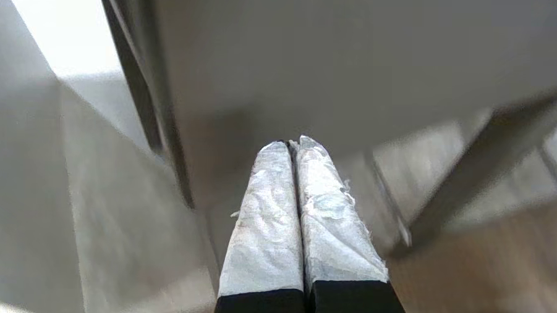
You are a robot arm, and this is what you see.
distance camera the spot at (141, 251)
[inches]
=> about 28.4 in
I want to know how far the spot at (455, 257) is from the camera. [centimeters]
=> about 80.6 cm
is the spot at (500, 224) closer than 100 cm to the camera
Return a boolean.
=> true
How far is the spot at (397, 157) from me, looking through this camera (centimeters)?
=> about 91.7 cm
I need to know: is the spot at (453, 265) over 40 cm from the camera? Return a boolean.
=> true
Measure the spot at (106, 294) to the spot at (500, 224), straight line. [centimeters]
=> about 79.3 cm
